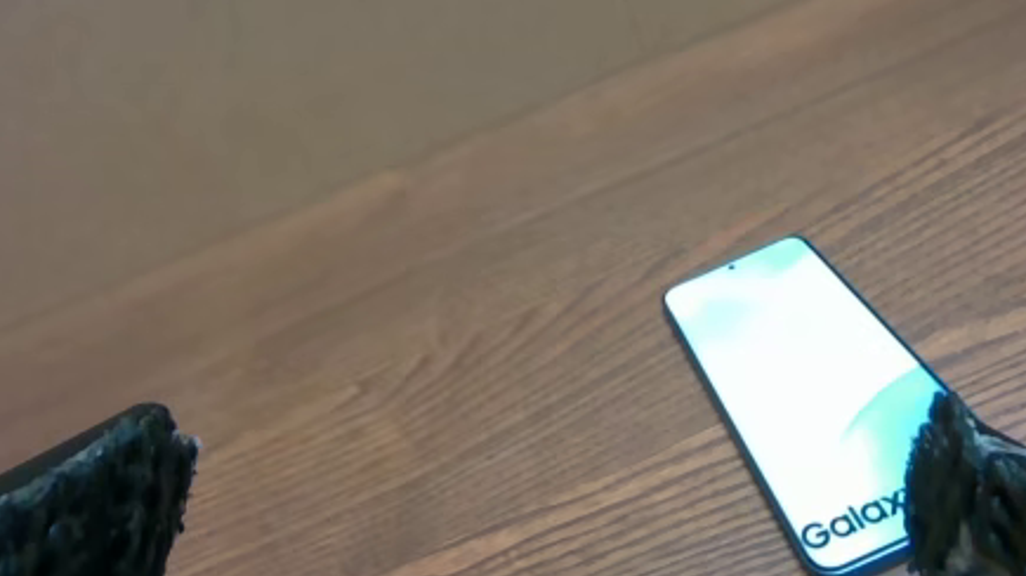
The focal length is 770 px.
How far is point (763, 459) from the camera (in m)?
0.277
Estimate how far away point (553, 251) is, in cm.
45.0
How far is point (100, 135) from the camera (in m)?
0.580
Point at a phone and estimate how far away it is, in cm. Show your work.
Pixel: (826, 388)
Edge pixels: (742, 447), (914, 355)
Size in pixels = sqrt((914 - 742)^2 + (447 - 355)^2) = 195 px
Real size ≈ 7.5 cm
Depth = focal length * real size / size in pixels = 770 * 7.5 / 195 = 29.6 cm
